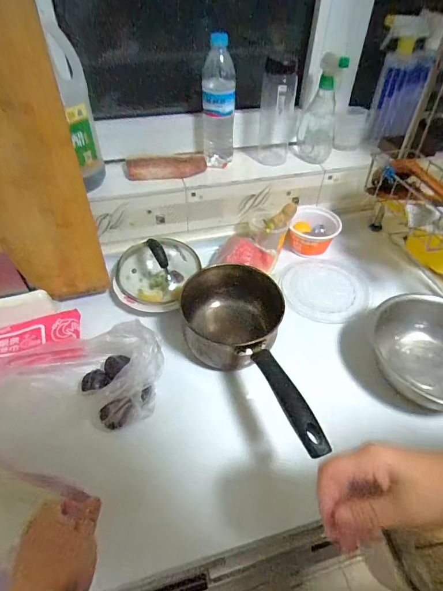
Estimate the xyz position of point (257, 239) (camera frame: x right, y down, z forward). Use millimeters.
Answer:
(78, -121, 776)

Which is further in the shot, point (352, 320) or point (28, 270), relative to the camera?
point (352, 320)

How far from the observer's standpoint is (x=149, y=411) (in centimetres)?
54.3

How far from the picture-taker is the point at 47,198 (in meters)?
0.57

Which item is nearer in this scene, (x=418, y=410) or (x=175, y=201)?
(x=418, y=410)

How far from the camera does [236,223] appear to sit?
0.80m

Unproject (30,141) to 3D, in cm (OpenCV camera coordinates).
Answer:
(-27.6, -22.2, 51.9)

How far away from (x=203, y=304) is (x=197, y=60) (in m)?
0.45

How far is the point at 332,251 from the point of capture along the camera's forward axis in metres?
0.81

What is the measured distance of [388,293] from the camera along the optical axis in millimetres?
733

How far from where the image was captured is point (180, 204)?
2.417ft

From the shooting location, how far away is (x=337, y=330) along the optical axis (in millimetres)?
693

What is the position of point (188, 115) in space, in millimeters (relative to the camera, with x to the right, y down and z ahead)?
(-67, -364, 726)

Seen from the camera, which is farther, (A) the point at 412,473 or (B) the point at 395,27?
(B) the point at 395,27

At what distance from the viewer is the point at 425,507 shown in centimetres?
27.0

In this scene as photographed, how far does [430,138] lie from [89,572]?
1021 millimetres

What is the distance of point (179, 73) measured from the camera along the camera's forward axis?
2.270 ft

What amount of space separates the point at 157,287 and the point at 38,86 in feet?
1.21

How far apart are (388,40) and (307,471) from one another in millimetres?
825

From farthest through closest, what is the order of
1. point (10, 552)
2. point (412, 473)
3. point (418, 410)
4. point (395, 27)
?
point (395, 27) > point (418, 410) > point (10, 552) > point (412, 473)

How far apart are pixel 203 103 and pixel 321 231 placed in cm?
36.4

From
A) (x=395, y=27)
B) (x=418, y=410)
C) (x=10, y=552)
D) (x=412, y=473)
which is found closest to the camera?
(x=412, y=473)

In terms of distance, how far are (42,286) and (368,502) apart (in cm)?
58.8
